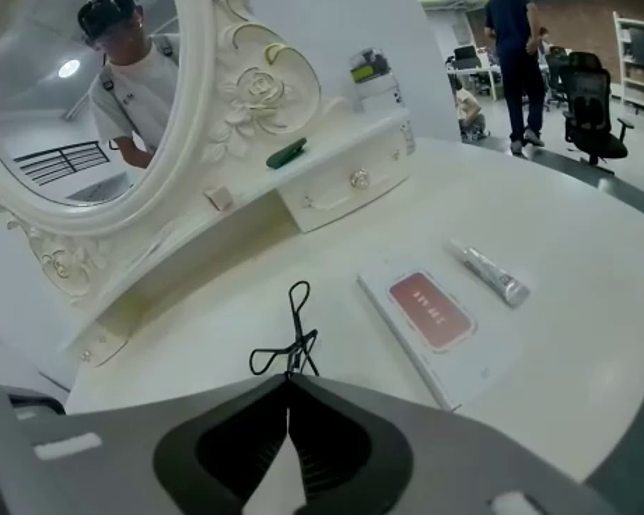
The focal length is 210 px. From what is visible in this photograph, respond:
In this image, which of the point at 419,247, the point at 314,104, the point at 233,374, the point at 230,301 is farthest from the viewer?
the point at 314,104

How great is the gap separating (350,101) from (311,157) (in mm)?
179

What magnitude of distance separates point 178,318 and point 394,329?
0.294m

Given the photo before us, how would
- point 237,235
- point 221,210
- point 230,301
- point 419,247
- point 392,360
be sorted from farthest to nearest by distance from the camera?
point 237,235 > point 230,301 > point 221,210 > point 419,247 > point 392,360

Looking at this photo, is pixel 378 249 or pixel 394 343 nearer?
pixel 394 343

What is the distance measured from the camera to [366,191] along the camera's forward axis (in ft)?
0.835

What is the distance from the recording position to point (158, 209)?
284mm

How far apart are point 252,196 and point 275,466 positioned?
9.30 inches

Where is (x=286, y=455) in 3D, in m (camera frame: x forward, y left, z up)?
(0.099, 0.019, -0.124)

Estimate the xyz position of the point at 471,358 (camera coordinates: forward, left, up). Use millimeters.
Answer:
(96, -81, -52)

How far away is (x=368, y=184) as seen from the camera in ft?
0.810

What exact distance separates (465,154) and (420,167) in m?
0.070

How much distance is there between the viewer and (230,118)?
0.860 ft

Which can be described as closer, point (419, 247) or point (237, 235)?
point (419, 247)

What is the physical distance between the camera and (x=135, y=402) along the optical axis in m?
0.165

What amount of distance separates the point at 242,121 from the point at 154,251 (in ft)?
0.745

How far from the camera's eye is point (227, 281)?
0.907 ft

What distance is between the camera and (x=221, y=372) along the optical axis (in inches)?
6.38

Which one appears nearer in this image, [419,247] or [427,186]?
[419,247]

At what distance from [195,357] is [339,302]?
6.59 inches

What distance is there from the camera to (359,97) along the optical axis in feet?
0.996

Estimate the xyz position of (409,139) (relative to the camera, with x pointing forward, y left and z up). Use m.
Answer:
(0.323, -0.149, 0.197)

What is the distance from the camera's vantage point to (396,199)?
0.830 feet
